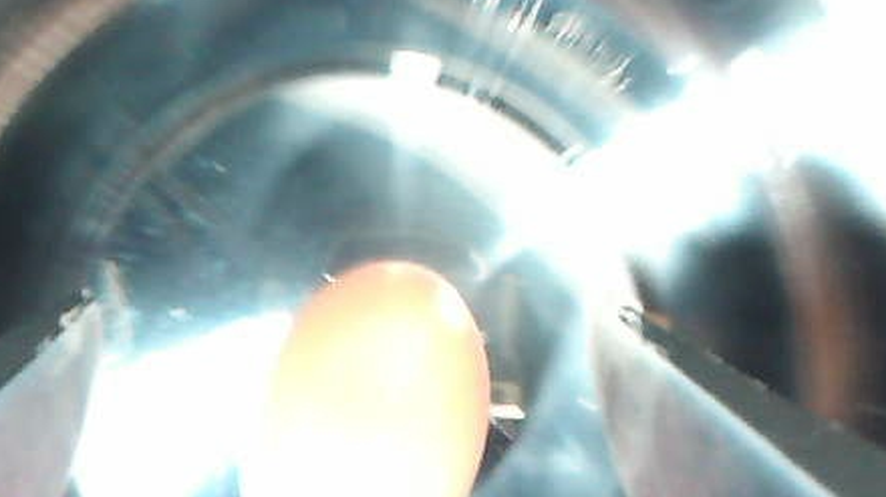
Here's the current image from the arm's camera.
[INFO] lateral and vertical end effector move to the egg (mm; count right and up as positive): (+1, -58)
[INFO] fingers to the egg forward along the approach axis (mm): 40
